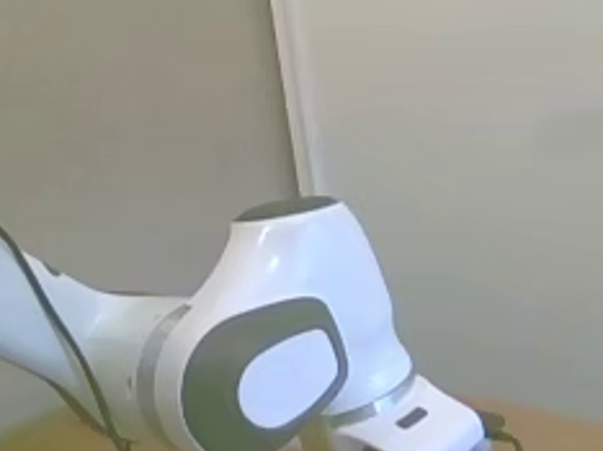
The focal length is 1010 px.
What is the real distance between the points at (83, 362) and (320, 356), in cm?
15.3
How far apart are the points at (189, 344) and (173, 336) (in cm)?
1.8
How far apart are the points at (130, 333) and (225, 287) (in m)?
0.071
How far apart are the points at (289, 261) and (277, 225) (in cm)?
2.3
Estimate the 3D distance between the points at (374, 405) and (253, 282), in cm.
11.5
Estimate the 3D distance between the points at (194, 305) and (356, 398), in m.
0.118
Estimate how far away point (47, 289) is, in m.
0.602
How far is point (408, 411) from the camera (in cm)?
63.5
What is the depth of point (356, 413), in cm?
62.7
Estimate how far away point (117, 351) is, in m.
0.605
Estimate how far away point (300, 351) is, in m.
0.569
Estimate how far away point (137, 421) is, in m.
0.592
